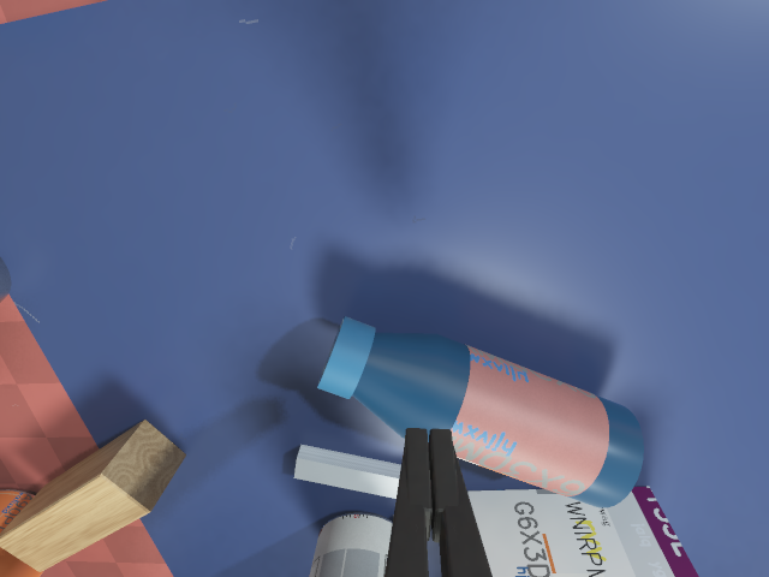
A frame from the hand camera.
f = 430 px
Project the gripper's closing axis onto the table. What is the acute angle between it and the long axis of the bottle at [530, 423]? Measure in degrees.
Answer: 21 deg
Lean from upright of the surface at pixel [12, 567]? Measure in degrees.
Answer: 0 deg
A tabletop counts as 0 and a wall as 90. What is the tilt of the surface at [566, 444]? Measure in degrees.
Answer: 31 deg
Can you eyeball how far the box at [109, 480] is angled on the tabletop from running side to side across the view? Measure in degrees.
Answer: 36 deg
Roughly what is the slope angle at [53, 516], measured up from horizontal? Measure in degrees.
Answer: 0 deg
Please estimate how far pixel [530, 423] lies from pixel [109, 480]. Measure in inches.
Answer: 7.3 inches
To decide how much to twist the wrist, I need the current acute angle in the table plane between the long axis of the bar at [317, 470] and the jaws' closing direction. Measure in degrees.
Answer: 10 deg
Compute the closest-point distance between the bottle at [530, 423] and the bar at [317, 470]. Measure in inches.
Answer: 1.8 inches
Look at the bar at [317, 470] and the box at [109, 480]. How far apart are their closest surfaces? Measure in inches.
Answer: 2.4 inches
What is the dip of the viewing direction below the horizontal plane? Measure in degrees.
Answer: 64 deg
